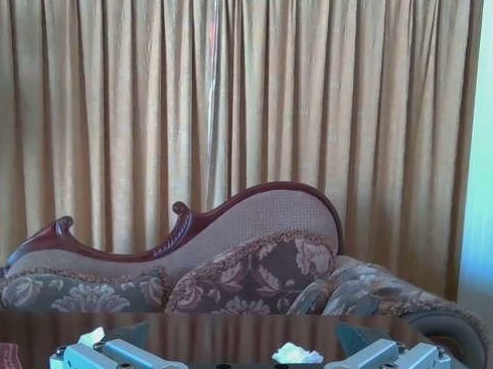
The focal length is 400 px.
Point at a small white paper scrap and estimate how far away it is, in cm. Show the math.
Position in the image: (290, 354)
Opposite edges: (274, 352), (318, 352)
Size in the image = 318 − 274 = 44 px
Real size ≈ 6.3 cm
Distance = focal length × real size / size in the image = 400 × 6.3 / 44 = 57.3 cm
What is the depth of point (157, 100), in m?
2.375
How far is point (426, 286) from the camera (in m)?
2.581
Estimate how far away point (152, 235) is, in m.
2.500
